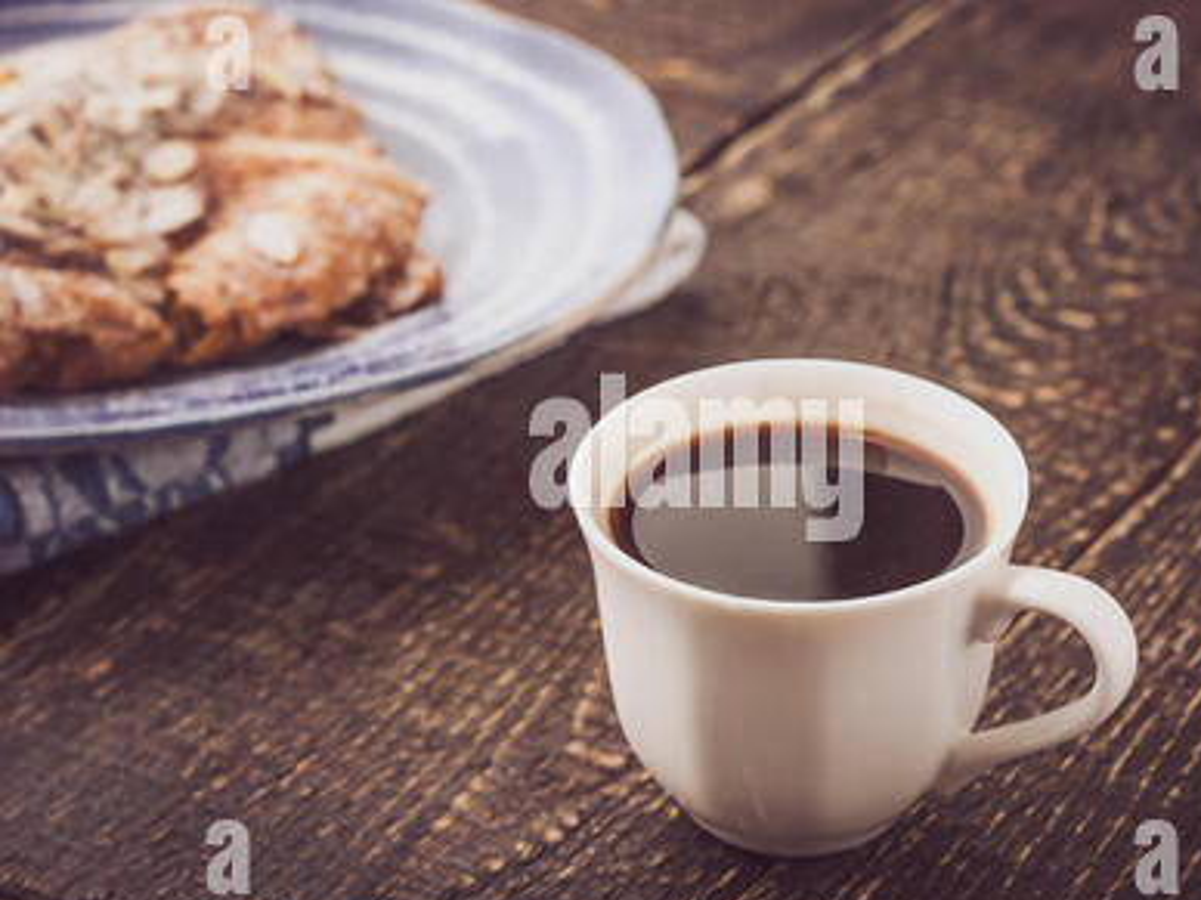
Prompt: Planning a pinch grasp on the white ceramic cup near (831, 663): how wide is it in centimetres? Number only.
Response: 8.6

Prompt: Which is of larger size, the cup rim near (797, 607) or the cup handle near (1075, 712)?
Response: cup rim

Prompt: Work out how long the white cup base near (793, 845) is. Report lengths in centimetres. Number only.
Response: 3.6

Prompt: How wide is the cup handle near (1075, 712), so I know how far to open the claw in centimetres? Number only.
Response: 2.8

Prompt: Please give distance of the white ceramic cup near (831, 663) from the white cup base near (793, 845). Report lengths in centimetres. Number only.
Response: 5.2

